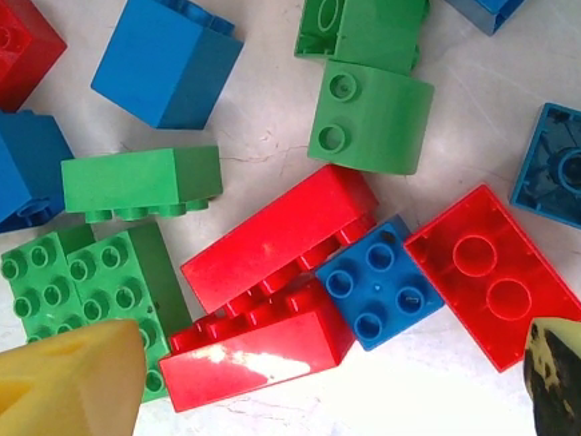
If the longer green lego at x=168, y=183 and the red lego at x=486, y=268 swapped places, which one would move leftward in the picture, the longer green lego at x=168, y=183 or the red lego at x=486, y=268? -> the red lego
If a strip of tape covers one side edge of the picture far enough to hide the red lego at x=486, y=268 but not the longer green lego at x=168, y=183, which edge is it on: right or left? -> right
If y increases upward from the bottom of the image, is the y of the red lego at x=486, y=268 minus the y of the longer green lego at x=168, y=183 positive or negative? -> negative
